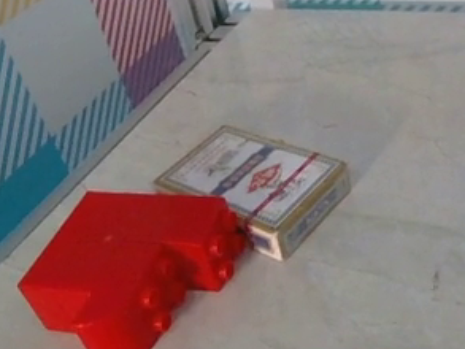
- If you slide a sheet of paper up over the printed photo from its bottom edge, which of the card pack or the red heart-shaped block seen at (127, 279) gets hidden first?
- The red heart-shaped block
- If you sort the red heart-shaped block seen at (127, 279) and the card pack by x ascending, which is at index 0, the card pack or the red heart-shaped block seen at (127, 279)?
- The red heart-shaped block
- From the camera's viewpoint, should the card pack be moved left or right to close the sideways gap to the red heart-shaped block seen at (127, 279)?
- Left
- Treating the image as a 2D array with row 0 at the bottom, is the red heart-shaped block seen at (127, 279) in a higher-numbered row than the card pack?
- No
